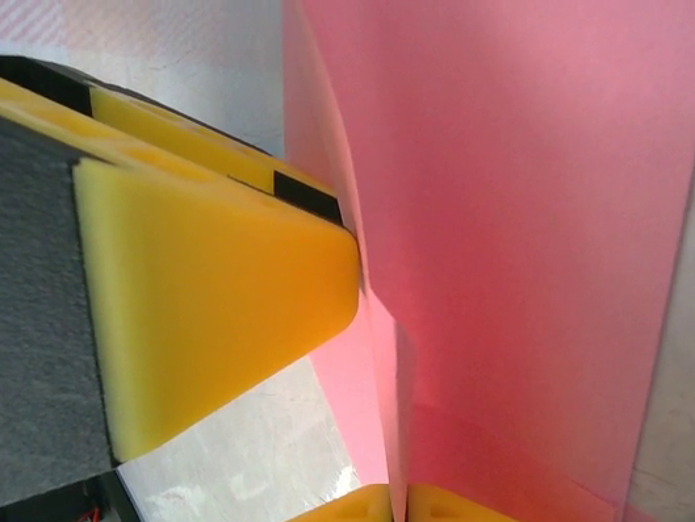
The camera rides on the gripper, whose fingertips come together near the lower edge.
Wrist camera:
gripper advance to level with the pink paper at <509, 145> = 15 millimeters.
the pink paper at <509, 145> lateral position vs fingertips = Right by 16 millimeters.
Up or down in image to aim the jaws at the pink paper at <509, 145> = Up.
